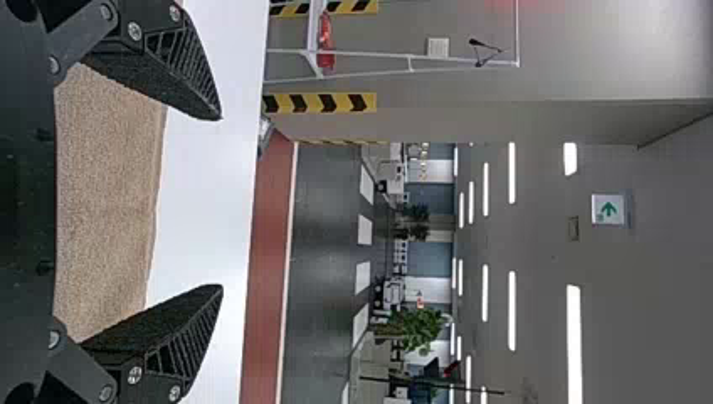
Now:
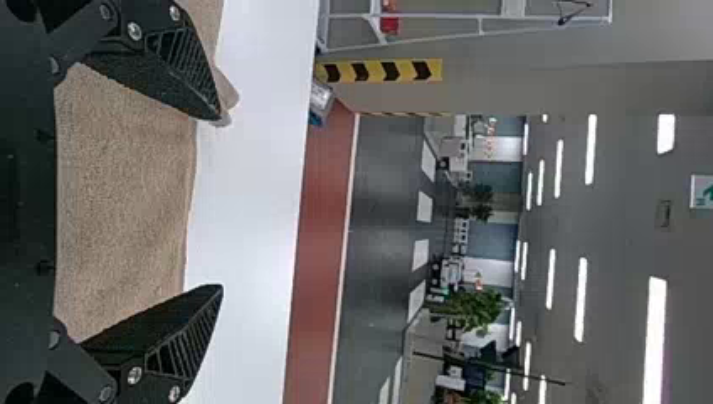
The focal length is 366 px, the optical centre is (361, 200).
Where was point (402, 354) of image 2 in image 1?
[348, 380]
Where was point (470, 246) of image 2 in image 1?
[410, 266]
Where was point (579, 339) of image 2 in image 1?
[512, 348]
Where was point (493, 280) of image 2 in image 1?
[433, 297]
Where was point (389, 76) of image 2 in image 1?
[326, 108]
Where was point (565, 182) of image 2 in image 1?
[492, 202]
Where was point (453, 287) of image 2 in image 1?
[395, 307]
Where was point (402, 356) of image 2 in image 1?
[348, 382]
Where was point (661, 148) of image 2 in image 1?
[568, 171]
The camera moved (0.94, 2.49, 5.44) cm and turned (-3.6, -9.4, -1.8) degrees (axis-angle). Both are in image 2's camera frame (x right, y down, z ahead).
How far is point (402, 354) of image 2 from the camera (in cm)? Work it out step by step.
Same point in image 1: (348, 380)
Lens distortion: small
With the camera's turn undone = (348, 380) rotated by (3.6, 9.4, 1.8) degrees = (403, 354)
Disparity in x = 403 − 402 = 1 px, too small to triangulate
Estimated depth ≈ 598.6 cm
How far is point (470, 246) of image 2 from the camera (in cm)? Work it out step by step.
Same point in image 1: (410, 266)
Lens distortion: small
With the camera's turn undone = (410, 266) rotated by (3.6, 9.4, 1.8) degrees = (470, 247)
Disparity in y = 247 − 246 = 1 px, too small to triangulate
Estimated depth ≈ 1121.2 cm
